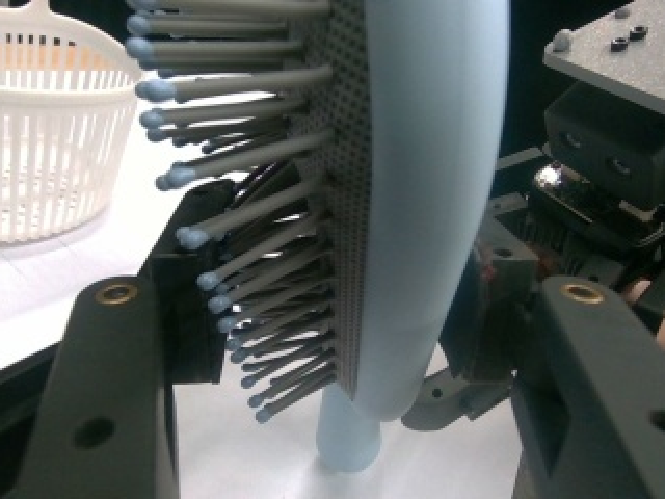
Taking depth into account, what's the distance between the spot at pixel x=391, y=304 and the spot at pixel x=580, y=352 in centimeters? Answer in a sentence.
The spot at pixel x=580, y=352 lies at a distance from the spot at pixel x=391, y=304 of about 2.8 cm.
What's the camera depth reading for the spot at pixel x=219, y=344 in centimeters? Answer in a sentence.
The range from the camera to the spot at pixel x=219, y=344 is 8.7 cm.
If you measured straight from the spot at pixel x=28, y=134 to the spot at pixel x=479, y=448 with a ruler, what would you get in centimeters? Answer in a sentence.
Measured point to point, the spot at pixel x=28, y=134 and the spot at pixel x=479, y=448 are 30.2 cm apart.
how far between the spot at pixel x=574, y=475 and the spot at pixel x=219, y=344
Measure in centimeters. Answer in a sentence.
The segment joining the spot at pixel x=574, y=475 and the spot at pixel x=219, y=344 has a length of 6.1 cm.
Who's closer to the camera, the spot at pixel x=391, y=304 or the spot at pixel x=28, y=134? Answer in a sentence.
Of the spot at pixel x=391, y=304 and the spot at pixel x=28, y=134, the one in front from the camera's view is the spot at pixel x=391, y=304.
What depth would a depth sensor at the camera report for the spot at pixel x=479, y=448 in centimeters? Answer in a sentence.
The photo places the spot at pixel x=479, y=448 at a depth of 28.3 cm.
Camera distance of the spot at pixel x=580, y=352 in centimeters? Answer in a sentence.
By my estimate, the spot at pixel x=580, y=352 is 6.5 cm from the camera.
